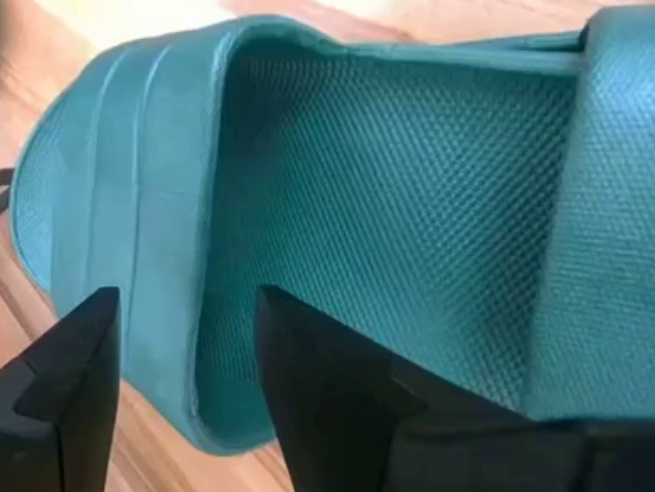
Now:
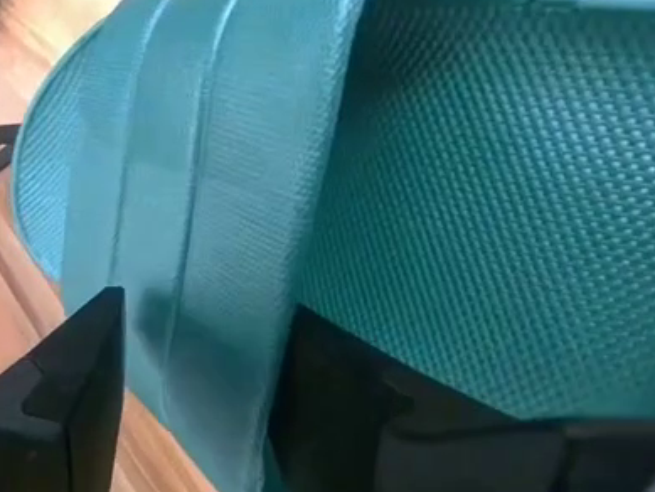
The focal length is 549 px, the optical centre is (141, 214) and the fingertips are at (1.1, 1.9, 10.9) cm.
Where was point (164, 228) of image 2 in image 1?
[121, 232]
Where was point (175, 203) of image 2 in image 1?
[128, 211]
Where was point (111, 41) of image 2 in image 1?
[81, 95]
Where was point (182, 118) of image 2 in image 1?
[128, 147]
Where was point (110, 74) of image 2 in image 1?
[80, 120]
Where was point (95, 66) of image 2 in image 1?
[70, 115]
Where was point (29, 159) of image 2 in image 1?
[24, 193]
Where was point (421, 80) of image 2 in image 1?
[292, 113]
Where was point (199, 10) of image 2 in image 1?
[136, 72]
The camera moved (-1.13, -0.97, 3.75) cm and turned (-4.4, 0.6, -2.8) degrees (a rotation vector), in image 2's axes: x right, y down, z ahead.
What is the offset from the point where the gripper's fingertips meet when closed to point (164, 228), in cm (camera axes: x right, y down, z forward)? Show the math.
In image 1: (121, 232)
Lens distortion: small
With the camera's turn undone = (121, 232) rotated by (4.4, -0.6, 2.8) degrees = (115, 189)
Shift in x = 115 − 164 = -49 px
Pixels from centre = 115 − 141 = -26 px
Depth = (focal length × move right − pixels from centre × move ahead) / shift = (549 × (-1.13) − (-26) × 3.75) / (-49) = (-620.37 − (-97.5)) / (-49) = -522.87 / (-49) = 10.7 cm
Right of the camera = (x − centre x) × depth / focal length = (164 − 141) × 10.7 / 549 = 0.4 cm
Down from the camera = (y − centre y) × depth / focal length = (228 − 214) × 10.7 / 549 = 0.3 cm
From the fingertips = (right, down, depth) − fingertips = (0.4, 0.3, 10.7) − (1.1, 1.9, 10.9) = (-0.7, -1.6, -0.2) cm
Between the fingers? maybe
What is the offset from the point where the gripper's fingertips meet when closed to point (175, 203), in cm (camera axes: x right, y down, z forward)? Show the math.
In image 1: (128, 211)
Lens distortion: small
With the camera's turn undone = (128, 211) rotated by (4.4, -0.6, 2.8) degrees = (123, 168)
Shift in x = 123 − 175 = -52 px
Pixels from centre = 123 − 141 = -18 px
Depth = (focal length × move right − pixels from centre × move ahead) / shift = (549 × (-1.13) − (-18) × 3.75) / (-52) = (-620.37 − (-67.5)) / (-52) = -552.87 / (-52) = 10.6 cm
Right of the camera = (x − centre x) × depth / focal length = (175 − 141) × 10.6 / 549 = 0.7 cm
Down from the camera = (y − centre y) × depth / focal length = (203 − 214) × 10.6 / 549 = -0.2 cm
From the fingertips = (right, down, depth) − fingertips = (0.7, -0.2, 10.6) − (1.1, 1.9, 10.9) = (-0.4, -2.1, -0.3) cm
Between the fingers? no
